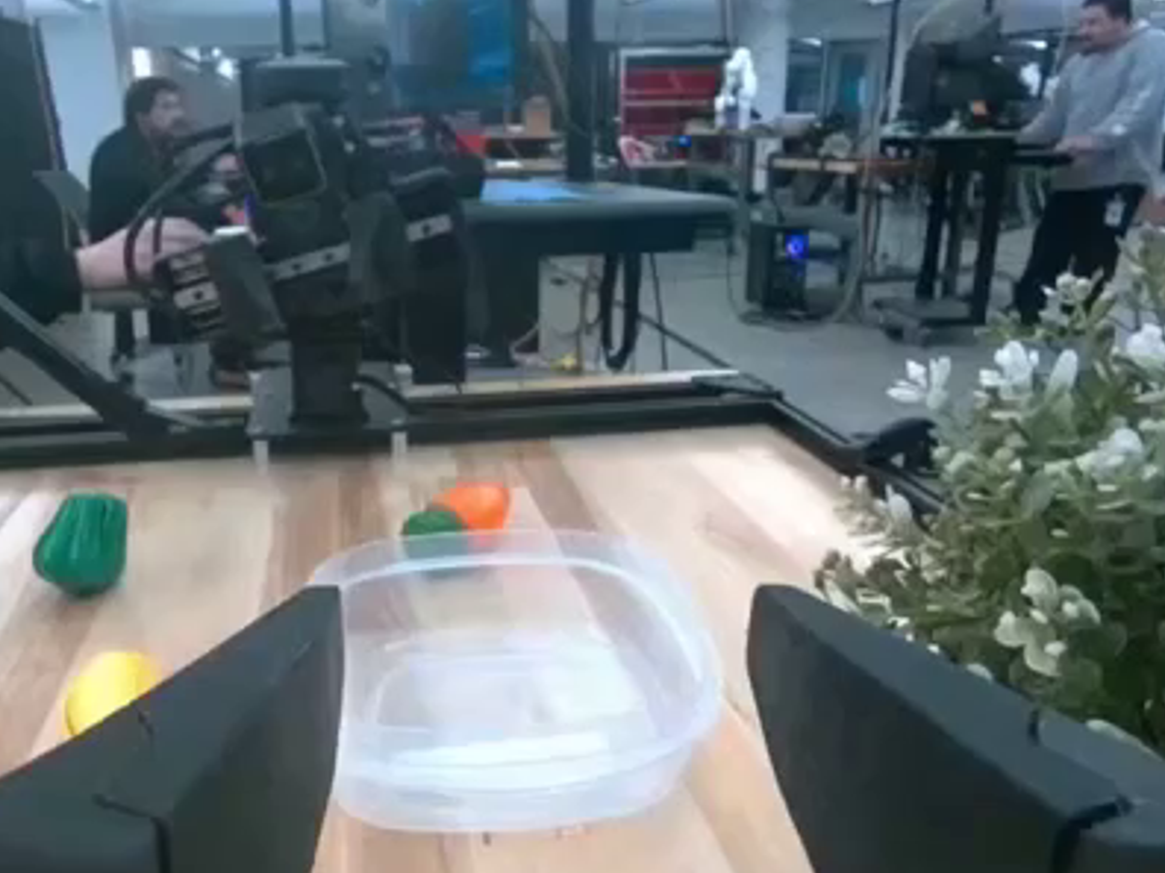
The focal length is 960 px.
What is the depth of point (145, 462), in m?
0.738
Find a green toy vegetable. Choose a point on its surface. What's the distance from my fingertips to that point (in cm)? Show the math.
Where the fingertips would meet: pixel (553, 623), depth ≈ 10.9 cm
Green toy vegetable: pixel (80, 554), depth ≈ 51.7 cm
Ahead = object depth − fingertip depth = 51.7 − 10.9 = 40.8 cm
Right of the fingertips ≈ -21.6 cm
Down from the fingertips ≈ 3.2 cm
Distance = √(ahead² + right² + down²) = √(40.8² + (-21.6)² + 3.2²) = 46.3 cm
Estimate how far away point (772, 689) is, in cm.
10.0
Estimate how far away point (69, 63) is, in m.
4.150
